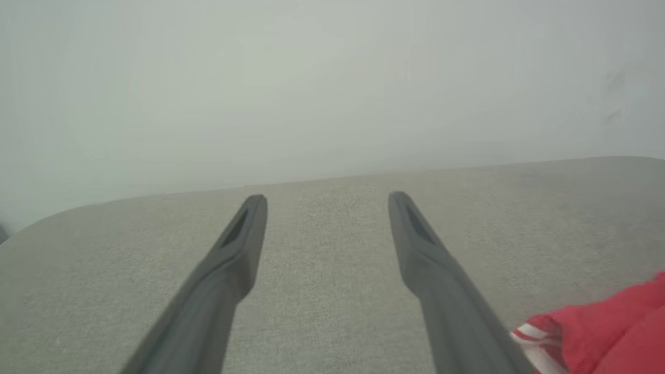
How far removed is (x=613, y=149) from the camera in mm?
740

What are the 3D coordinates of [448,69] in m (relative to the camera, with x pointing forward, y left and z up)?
(0.604, -0.234, 0.239)

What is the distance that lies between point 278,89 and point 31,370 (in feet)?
1.65

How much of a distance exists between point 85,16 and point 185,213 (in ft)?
1.29

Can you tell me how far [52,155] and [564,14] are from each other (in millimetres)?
1060

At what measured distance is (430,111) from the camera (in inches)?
25.24

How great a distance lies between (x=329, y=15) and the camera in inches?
21.09

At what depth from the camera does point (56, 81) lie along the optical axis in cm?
54.0

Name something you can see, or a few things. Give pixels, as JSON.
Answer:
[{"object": "garment", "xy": [664, 341]}]

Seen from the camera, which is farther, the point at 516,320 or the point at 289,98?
the point at 289,98

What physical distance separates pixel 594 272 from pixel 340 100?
47.9 centimetres

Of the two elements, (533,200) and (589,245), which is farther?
(533,200)

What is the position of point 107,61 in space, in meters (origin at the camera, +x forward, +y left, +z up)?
(0.534, 0.394, 0.220)

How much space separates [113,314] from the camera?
262mm

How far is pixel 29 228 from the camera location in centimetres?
43.3

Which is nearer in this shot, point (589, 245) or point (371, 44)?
point (589, 245)

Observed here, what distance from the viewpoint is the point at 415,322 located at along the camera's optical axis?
0.24 m

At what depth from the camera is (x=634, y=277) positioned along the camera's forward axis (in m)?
0.26
